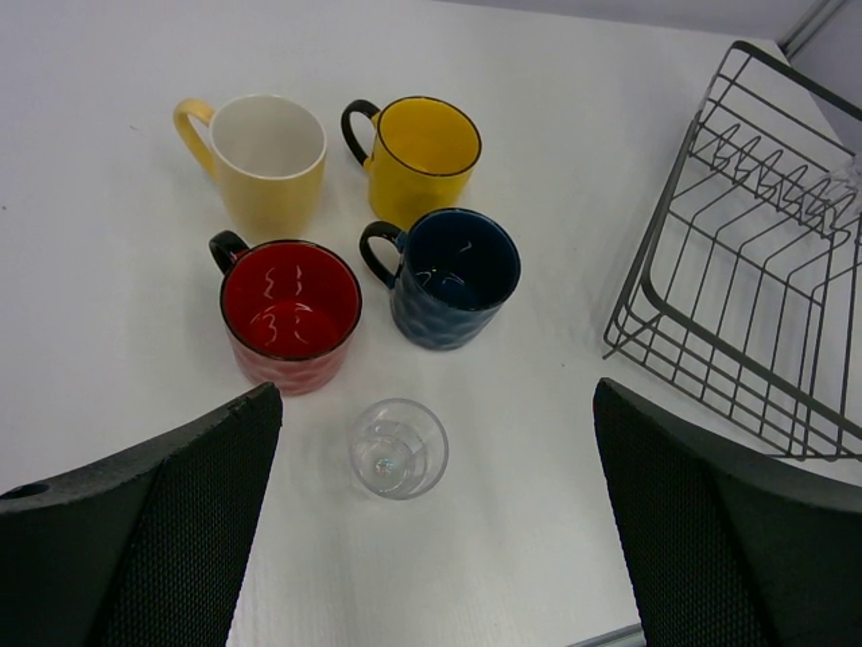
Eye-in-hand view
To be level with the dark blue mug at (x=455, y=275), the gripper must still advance 24.8 centimeters.
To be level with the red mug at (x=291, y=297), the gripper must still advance 19.6 centimeters.
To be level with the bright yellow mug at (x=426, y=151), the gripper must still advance 35.2 centimeters.
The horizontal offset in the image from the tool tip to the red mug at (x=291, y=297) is 11.1 centimeters left.
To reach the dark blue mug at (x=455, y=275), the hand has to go right.
